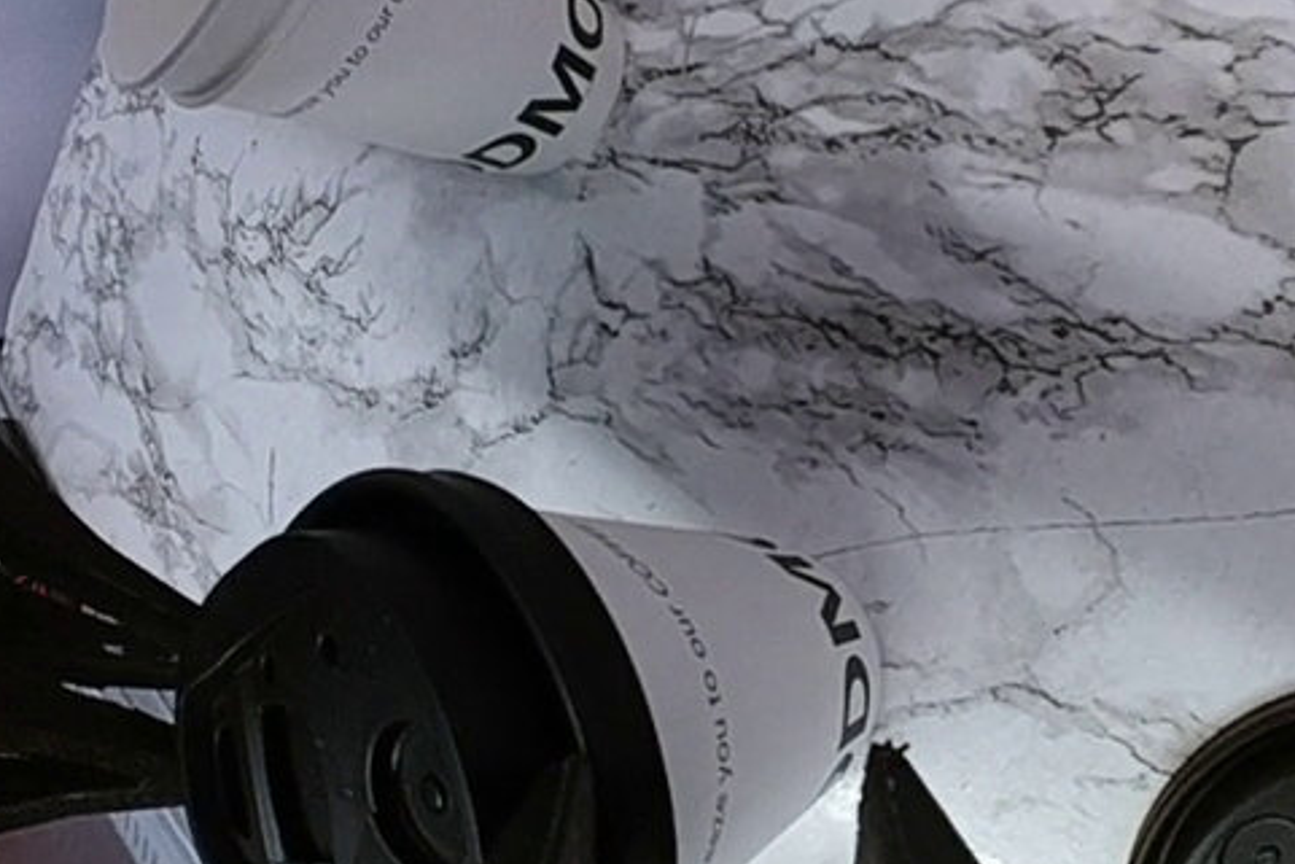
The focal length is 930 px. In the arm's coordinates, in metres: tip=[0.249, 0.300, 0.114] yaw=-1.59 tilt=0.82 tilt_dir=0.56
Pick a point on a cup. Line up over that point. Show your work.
Cup: pixel (712, 676)
Where the gripper would land: (978, 661)
Gap right in the picture ≈ -0.012 m
Gap up in the picture ≈ 0.011 m
Picture right, in the arm's axes = (cos(yaw), sin(yaw)) = (cos(-1.59), sin(-1.59)) = (-0.019, -1.000)
Picture up, in the arm's axes = (-sin(yaw), cos(yaw)) = (1.000, -0.019)
Move = gap right × picture right + gap up × picture up = -0.012 × (-0.019, -1.000) + 0.011 × (1.000, -0.019) = (0.011, 0.012) m
Target = tip + move = (0.249, 0.300) + (0.011, 0.012) = (0.260, 0.312) m
Distance to move = √(0.011² + 0.012²) = 0.016 m
Lined up before moving (within 0.02 m)? 0.016 < 0.02, so yes
